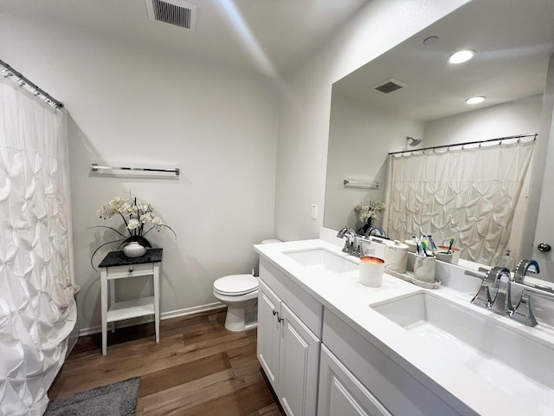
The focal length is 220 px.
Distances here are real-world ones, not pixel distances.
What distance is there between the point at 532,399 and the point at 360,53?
1.71m

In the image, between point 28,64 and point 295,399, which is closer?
point 295,399

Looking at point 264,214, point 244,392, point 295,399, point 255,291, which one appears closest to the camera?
point 295,399

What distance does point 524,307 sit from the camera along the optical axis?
0.77m

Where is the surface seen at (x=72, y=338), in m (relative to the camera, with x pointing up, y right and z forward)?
(-1.06, -1.67, 1.81)

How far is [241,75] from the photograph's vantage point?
223cm

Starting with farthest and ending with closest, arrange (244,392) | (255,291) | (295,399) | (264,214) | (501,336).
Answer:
(264,214) > (255,291) > (244,392) > (295,399) > (501,336)

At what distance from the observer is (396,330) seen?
0.68 metres

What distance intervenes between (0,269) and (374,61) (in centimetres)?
218

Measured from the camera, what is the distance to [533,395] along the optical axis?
61cm

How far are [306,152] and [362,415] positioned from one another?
1.69 m

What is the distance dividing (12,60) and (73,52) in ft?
1.18

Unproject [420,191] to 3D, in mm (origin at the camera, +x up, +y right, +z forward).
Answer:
(91, 769, 1194)

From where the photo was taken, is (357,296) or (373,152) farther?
(373,152)

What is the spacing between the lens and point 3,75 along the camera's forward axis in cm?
104

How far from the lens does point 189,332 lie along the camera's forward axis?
1.99 meters

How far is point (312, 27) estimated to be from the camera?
1596mm

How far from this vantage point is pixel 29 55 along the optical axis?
1.59 m

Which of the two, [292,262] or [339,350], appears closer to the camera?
[339,350]

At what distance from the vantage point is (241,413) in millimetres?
1298

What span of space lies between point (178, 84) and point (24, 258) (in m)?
1.68

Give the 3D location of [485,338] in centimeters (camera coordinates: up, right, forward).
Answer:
(-45, 73, 78)

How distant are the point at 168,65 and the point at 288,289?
2123 mm
